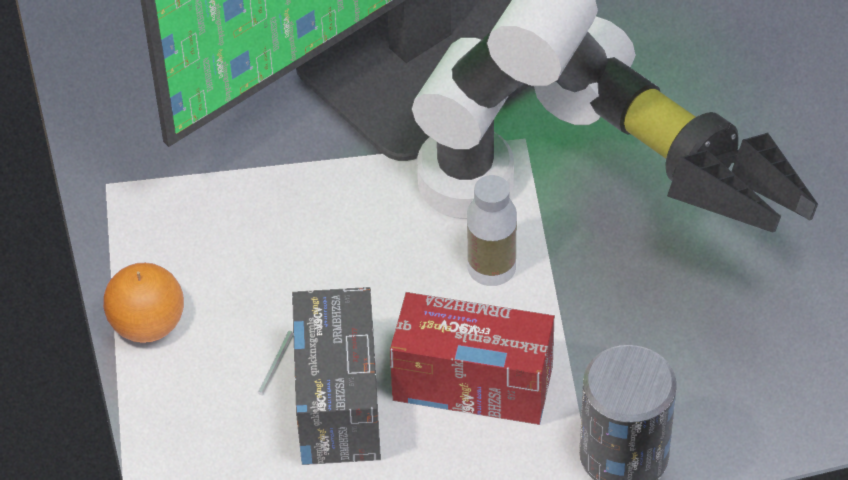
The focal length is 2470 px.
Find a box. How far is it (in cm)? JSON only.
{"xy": [472, 358], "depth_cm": 201.1}
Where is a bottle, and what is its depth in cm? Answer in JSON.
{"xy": [491, 232], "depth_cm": 209.1}
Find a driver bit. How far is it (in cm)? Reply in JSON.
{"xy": [275, 363], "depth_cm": 209.8}
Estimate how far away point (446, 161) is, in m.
2.169
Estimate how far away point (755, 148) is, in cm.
211.5
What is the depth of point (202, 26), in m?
2.042
